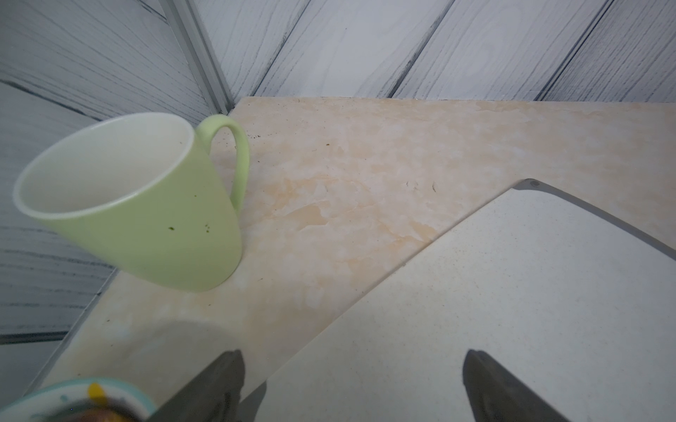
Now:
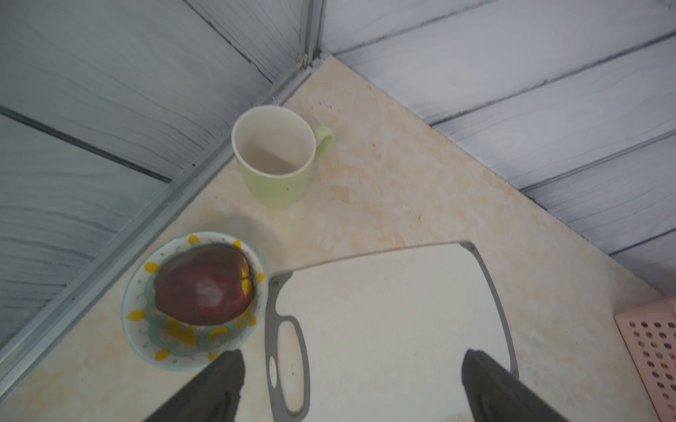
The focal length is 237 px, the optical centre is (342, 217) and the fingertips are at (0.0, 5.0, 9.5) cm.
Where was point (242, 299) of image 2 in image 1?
out of view
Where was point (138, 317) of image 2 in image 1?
out of view
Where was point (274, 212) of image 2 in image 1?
[211, 293]
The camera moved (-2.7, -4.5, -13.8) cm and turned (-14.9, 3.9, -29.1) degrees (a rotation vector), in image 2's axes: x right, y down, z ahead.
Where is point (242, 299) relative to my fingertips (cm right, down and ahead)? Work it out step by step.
Same point in image 1: out of view, so can't triangulate
Estimated depth ≈ 22.0 cm
Right of the camera ≈ -9.3 cm
Down from the camera ≈ 7.2 cm
From the fingertips = (right, down, depth) - fingertips = (-9.3, 7.2, 22.0) - (0.0, 5.0, 9.5) = (-9.3, 2.2, 12.5) cm
Would the fingertips close on that exact spot? no
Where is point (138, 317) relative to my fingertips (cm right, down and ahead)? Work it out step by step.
Same point in image 1: out of view, so can't triangulate
Estimated depth ≈ 20.4 cm
Right of the camera ≈ -17.7 cm
Down from the camera ≈ 8.1 cm
From the fingertips = (right, down, depth) - fingertips = (-17.7, 8.1, 20.4) - (0.0, 5.0, 9.5) = (-17.7, 3.1, 10.9) cm
Would the fingertips close on that exact spot? no
